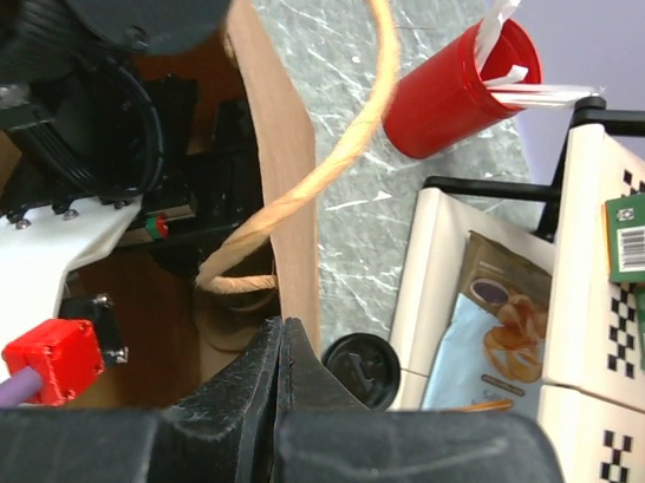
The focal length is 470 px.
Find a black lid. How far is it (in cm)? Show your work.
Position in the image: (363, 359)
Edges: (341, 339), (396, 394)
Apparent span = sqrt((396 - 341)^2 + (394 - 339)^2) = 78 px
Physical span: about 8.7 cm
Depth = focal length * physical span / apparent span = 470 * 8.7 / 78 = 52.4 cm
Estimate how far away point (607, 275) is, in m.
0.389
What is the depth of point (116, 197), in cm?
16.9
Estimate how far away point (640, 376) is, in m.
0.390
